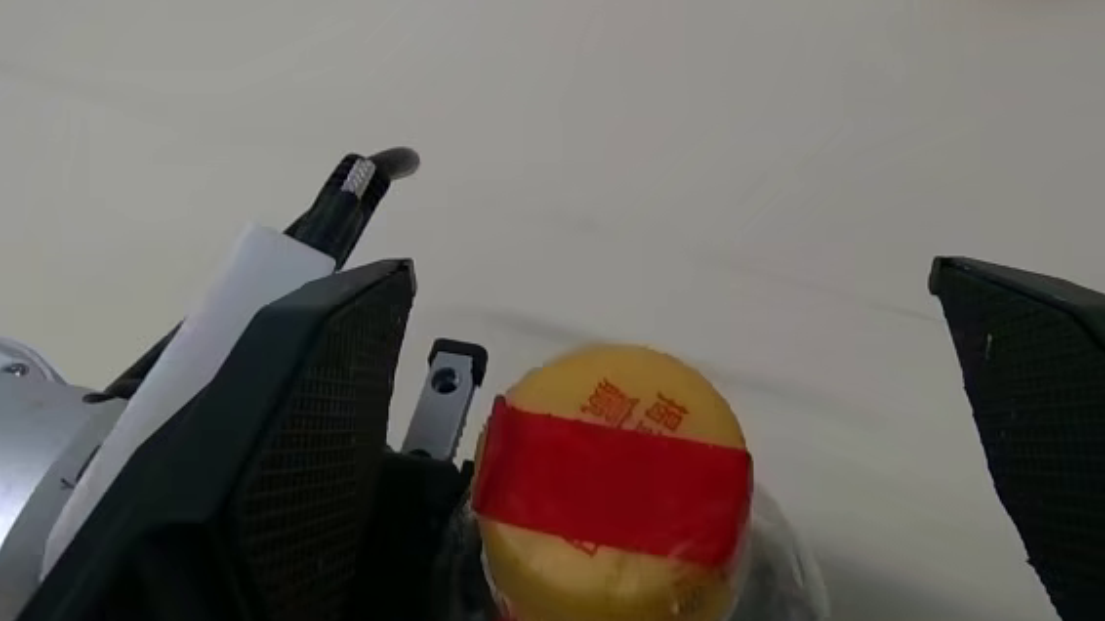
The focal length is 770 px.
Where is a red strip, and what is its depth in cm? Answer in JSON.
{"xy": [641, 493], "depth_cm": 8.9}
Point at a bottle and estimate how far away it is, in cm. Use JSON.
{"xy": [541, 602], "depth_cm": 8.6}
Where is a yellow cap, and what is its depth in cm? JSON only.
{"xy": [602, 606], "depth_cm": 8.3}
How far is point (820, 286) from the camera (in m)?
0.29
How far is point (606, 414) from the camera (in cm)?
9.5
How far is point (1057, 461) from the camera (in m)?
0.08
